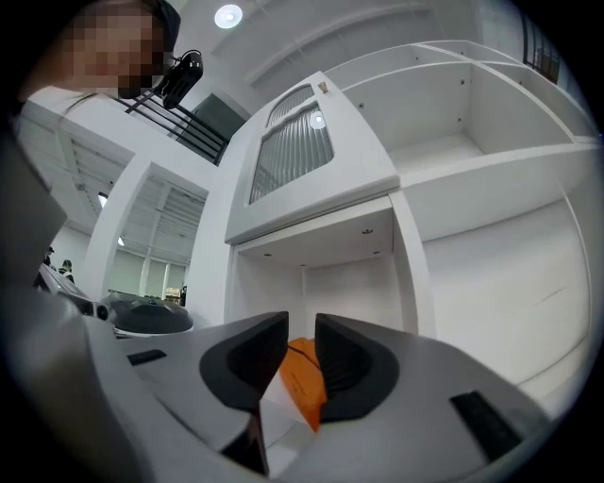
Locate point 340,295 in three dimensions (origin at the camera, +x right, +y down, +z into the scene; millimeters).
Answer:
(97, 141, 341)

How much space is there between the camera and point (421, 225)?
0.198m

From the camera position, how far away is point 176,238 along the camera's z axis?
2978mm

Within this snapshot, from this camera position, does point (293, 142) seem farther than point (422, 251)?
Yes

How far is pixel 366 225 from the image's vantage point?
0.164 metres

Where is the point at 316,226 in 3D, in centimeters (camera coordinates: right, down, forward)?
(1.8, -1.6, 17.0)

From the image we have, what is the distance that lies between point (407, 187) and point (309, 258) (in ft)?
0.718

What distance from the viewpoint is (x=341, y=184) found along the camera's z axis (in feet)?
0.477

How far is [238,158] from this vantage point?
1.277m

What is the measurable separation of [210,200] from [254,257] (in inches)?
58.56

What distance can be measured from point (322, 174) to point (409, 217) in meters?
0.109

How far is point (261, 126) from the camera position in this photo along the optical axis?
1.213ft

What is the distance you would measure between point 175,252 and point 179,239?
1.264 m

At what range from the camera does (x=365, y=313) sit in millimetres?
294

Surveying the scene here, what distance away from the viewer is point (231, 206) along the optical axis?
0.929 ft

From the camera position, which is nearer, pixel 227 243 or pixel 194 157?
pixel 227 243

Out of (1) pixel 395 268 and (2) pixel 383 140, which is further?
(2) pixel 383 140
